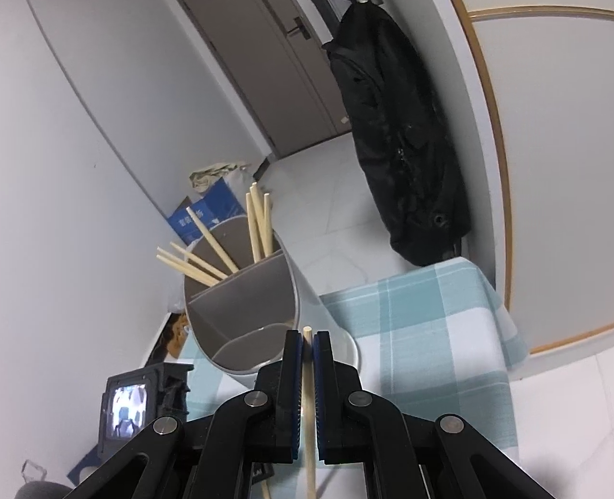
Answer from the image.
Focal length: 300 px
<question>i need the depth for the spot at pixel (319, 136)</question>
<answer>247 cm.</answer>
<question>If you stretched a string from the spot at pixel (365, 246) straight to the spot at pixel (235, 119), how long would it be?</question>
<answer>182 cm.</answer>
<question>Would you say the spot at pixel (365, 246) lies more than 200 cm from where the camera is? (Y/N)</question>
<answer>N.</answer>
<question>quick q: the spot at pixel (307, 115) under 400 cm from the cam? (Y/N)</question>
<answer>Y.</answer>
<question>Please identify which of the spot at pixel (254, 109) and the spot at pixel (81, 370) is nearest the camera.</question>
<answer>The spot at pixel (81, 370).</answer>
